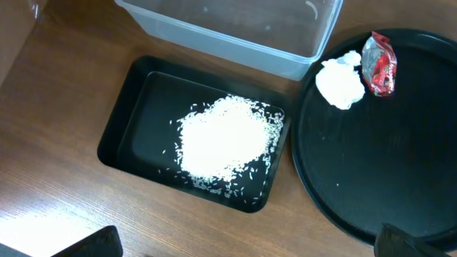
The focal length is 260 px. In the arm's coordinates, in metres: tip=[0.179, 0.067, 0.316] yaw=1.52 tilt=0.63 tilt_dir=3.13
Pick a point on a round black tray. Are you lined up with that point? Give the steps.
Round black tray: pixel (392, 157)
Spot straight below the gripper: (254, 203)
Error right in the picture ≈ 0.221 m
Error up in the picture ≈ 0.072 m
Picture right, in the arm's axes = (cos(yaw), sin(yaw)) = (cos(1.52), sin(1.52)) = (0.051, 0.999)
Picture up, in the arm's axes = (-sin(yaw), cos(yaw)) = (-0.999, 0.051)
Move = error right × picture right + error up × picture up = 0.221 × (0.051, 0.999) + 0.072 × (-0.999, 0.051) = (-0.061, 0.224) m
Goal = tip + move = (0.179, 0.067) + (-0.061, 0.224) = (0.118, 0.291) m
Length of the move = √((-0.061)² + 0.224²) = 0.232 m
Lined up (within 0.02 m)? 0.232 ≥ 0.02, so no
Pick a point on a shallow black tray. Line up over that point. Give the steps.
Shallow black tray: pixel (164, 87)
Spot straight below the gripper: (254, 203)
Error right in the picture ≈ -0.156 m
Error up in the picture ≈ 0.192 m
Picture right, in the arm's axes = (cos(yaw), sin(yaw)) = (cos(1.52), sin(1.52)) = (0.051, 0.999)
Picture up, in the arm's axes = (-sin(yaw), cos(yaw)) = (-0.999, 0.051)
Move = error right × picture right + error up × picture up = -0.156 × (0.051, 0.999) + 0.192 × (-0.999, 0.051) = (-0.200, -0.146) m
Goal = tip + move = (0.179, 0.067) + (-0.200, -0.146) = (-0.021, -0.079) m
Length of the move = √((-0.200)² + (-0.146)²) = 0.248 m
Lined up to begin with (within 0.02 m)? 0.248 ≥ 0.02, so no
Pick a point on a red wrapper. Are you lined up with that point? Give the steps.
Red wrapper: pixel (379, 59)
Spot straight below the gripper: (254, 203)
Error right in the picture ≈ 0.195 m
Error up in the picture ≈ 0.221 m
Picture right, in the arm's axes = (cos(yaw), sin(yaw)) = (cos(1.52), sin(1.52)) = (0.051, 0.999)
Picture up, in the arm's axes = (-sin(yaw), cos(yaw)) = (-0.999, 0.051)
Move = error right × picture right + error up × picture up = 0.195 × (0.051, 0.999) + 0.221 × (-0.999, 0.051) = (-0.211, 0.206) m
Goal = tip + move = (0.179, 0.067) + (-0.211, 0.206) = (-0.032, 0.273) m
Length of the move = √((-0.211)² + 0.206²) = 0.295 m
Lined up (within 0.02 m)? 0.295 ≥ 0.02, so no
